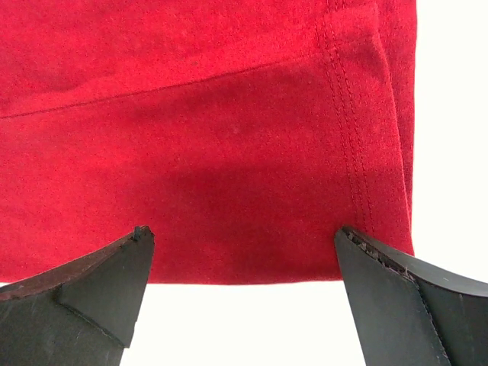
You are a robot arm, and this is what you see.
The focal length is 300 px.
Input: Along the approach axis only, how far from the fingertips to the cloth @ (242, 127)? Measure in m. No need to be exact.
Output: 0.04 metres.
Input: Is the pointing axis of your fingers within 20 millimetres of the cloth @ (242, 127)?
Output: No.
